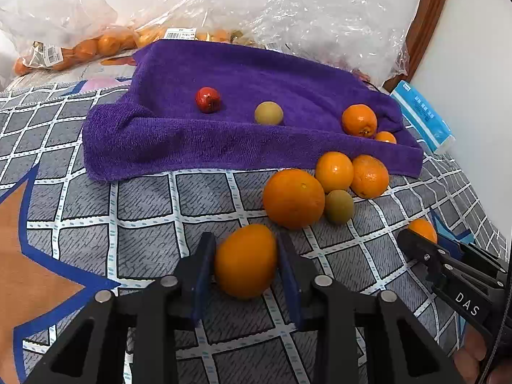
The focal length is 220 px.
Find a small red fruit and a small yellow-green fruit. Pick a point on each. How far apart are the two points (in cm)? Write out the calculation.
Small red fruit: at (208, 99), depth ≈ 18.7 cm
Small yellow-green fruit: at (338, 206), depth ≈ 14.7 cm
Gap in the image plane ≈ 13.4 cm
Depth gap = 18.7 - 14.7 = 4.0 cm
Total distance = √(gap in the image plane² + depth gap²) = √(13.4² + 4.0²) = 14.0 cm
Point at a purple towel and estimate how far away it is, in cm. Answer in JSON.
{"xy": [234, 82], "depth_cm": 25.6}
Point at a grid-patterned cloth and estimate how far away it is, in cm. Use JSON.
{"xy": [213, 199], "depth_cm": 14.5}
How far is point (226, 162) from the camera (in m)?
0.159
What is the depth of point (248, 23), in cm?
31.4
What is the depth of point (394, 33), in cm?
36.7
